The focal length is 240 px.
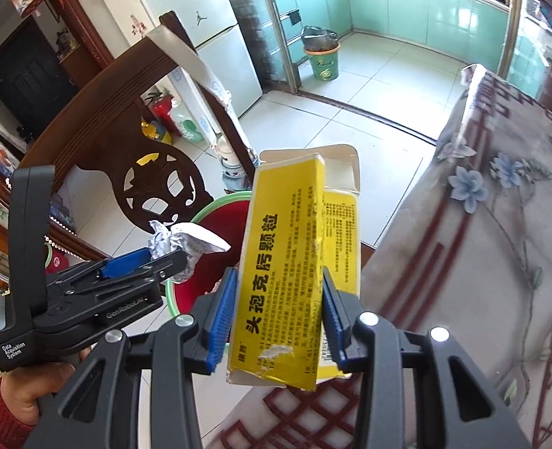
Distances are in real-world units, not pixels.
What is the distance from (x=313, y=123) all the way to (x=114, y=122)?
1.265 metres

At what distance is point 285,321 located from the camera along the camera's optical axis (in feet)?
0.313

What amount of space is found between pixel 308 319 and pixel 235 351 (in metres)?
0.038

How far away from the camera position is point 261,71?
5.126 ft

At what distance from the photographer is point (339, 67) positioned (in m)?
1.625

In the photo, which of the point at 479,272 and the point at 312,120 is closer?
the point at 479,272

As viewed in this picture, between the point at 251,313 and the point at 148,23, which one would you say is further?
the point at 148,23

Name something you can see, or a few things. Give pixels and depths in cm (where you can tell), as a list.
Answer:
- floral red-patterned cloth (497,241)
- bin (215,221): 42.3 cm
- flattened yellow medicine box (279,281): 10.4 cm
- red sleeve (0,421)
- paper ball (184,243): 21.1 cm

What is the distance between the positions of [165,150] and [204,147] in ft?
4.045

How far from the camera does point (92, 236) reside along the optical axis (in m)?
1.486

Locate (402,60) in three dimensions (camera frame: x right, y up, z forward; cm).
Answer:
(109.2, 139.5, 153.2)

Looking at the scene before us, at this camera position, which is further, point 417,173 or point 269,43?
point 269,43

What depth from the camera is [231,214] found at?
42.1cm

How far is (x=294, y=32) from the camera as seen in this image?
4.845 feet

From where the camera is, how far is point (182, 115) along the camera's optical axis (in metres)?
1.407

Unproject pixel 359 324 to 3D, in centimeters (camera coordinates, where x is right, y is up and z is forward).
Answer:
(2.8, -3.4, 7.5)

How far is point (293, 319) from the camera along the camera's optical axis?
9.4 cm

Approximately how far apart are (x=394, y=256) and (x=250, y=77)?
1.637m
